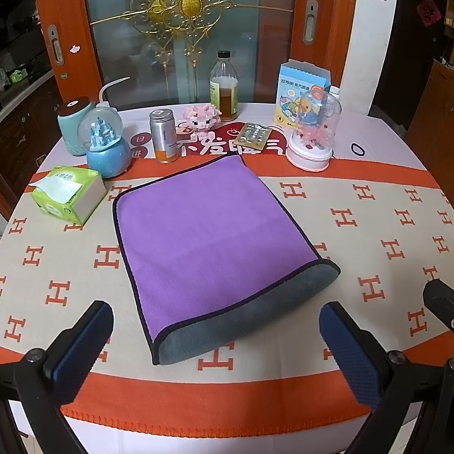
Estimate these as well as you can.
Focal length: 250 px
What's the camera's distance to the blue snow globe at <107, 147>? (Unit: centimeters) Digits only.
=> 44.5
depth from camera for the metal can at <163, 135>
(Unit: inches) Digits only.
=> 18.4
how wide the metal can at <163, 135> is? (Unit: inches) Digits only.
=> 2.0
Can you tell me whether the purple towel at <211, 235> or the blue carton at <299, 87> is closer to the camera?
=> purple towel
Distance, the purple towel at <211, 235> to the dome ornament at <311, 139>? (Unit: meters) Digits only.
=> 0.297
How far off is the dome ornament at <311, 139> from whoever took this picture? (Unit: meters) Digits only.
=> 0.463
